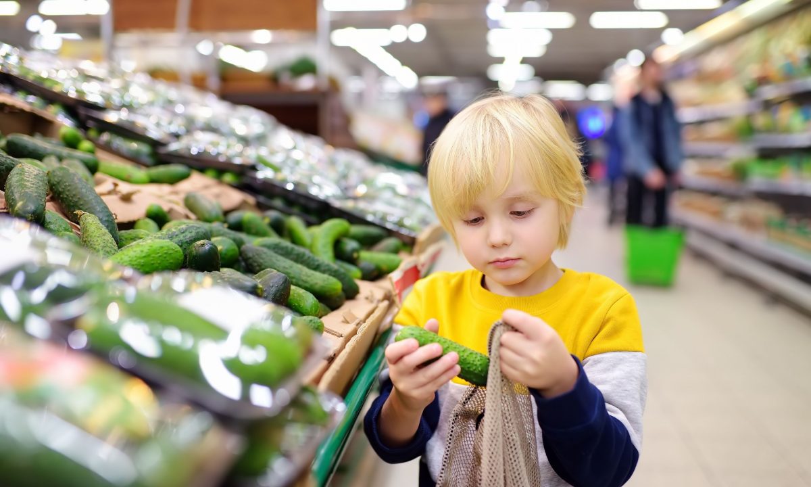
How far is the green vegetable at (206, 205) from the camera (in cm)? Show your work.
Endpoints: (183, 198), (224, 218)
Actual span ≈ 14.6 cm
Span in pixels = √((224 - 183)² + (218 - 198)²) = 46 px
Focal length ≈ 610 px
Depth = focal length × actual span / span in pixels = 610 × 14.6 / 46 = 193.6 cm
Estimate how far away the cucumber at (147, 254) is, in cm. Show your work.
Endpoints: (110, 258), (183, 254)
Actual span ≈ 13.8 cm
Span in pixels = √((183 - 110)² + (258 - 254)²) = 73 px
Depth = focal length × actual span / span in pixels = 610 × 13.8 / 73 = 115.3 cm
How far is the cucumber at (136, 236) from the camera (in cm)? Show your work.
Endpoints: (118, 246), (151, 232)
Actual span ≈ 8.6 cm
Span in pixels = √((151 - 118)² + (246 - 232)²) = 36 px
Depth = focal length × actual span / span in pixels = 610 × 8.6 / 36 = 145.7 cm
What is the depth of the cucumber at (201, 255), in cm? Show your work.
Endpoints: (186, 255), (220, 255)
Actual span ≈ 7.2 cm
Span in pixels = 220 - 186 = 34 px
Depth = focal length × actual span / span in pixels = 610 × 7.2 / 34 = 129.2 cm
